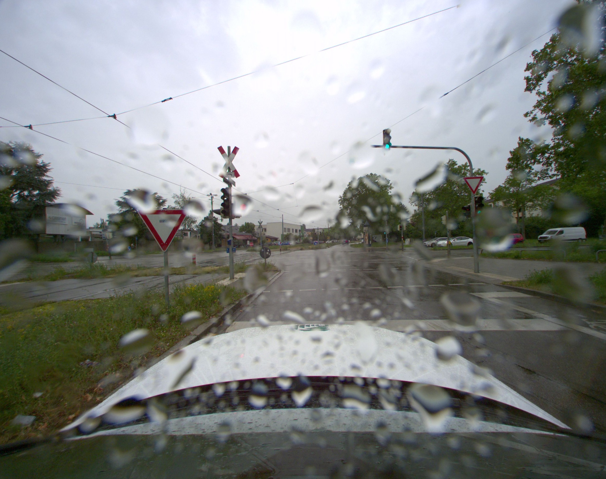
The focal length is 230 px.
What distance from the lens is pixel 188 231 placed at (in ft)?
137

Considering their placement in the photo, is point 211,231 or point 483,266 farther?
point 211,231

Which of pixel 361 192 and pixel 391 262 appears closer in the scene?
pixel 391 262

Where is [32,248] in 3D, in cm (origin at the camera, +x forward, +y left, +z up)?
(3888, 4715, -167)

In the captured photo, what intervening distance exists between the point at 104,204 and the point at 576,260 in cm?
1685

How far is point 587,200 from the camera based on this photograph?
39.8 metres

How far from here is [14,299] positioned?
582cm

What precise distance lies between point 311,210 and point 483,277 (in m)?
28.9

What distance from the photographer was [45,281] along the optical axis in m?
9.43

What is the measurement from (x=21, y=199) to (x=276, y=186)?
1993 inches

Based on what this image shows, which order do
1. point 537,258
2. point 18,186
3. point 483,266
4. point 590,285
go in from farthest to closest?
point 18,186, point 537,258, point 483,266, point 590,285

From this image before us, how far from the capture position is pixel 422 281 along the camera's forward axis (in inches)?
313

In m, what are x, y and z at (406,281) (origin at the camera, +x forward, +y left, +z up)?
(7.77, -3.41, -1.48)

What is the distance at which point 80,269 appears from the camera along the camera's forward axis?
11.8 m

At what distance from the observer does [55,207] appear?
135 ft

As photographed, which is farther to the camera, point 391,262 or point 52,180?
point 52,180

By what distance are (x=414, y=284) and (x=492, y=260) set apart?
9.00 meters

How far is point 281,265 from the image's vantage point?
1359 centimetres

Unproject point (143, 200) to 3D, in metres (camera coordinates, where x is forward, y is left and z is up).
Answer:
(69.09, 49.76, 11.25)

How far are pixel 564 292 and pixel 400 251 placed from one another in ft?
59.3

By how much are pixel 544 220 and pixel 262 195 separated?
7165 centimetres

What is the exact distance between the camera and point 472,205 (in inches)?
1490

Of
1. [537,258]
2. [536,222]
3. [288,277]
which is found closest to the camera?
[288,277]
